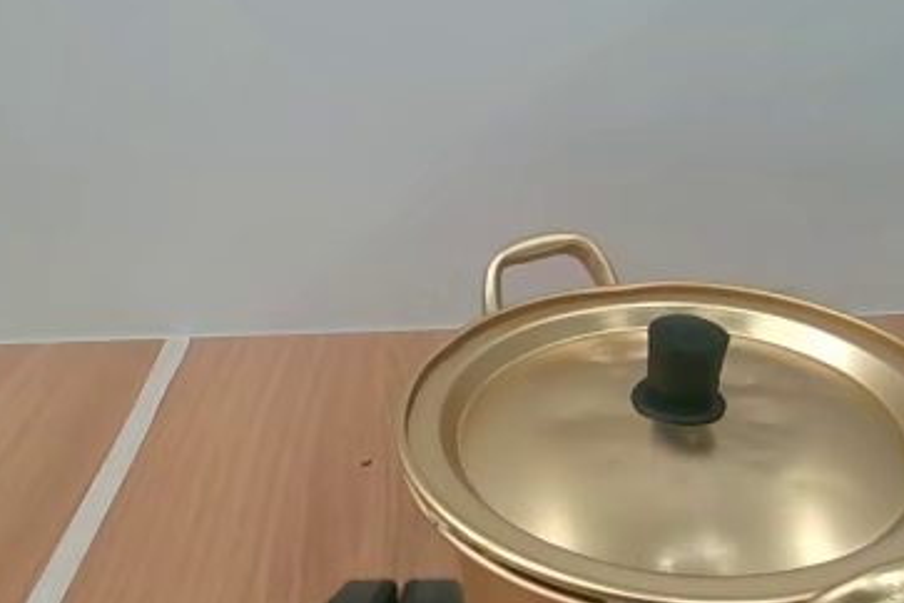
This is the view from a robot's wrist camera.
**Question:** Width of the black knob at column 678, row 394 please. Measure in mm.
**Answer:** roughly 20 millimeters

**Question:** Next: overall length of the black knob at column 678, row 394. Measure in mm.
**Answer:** roughly 31 millimeters

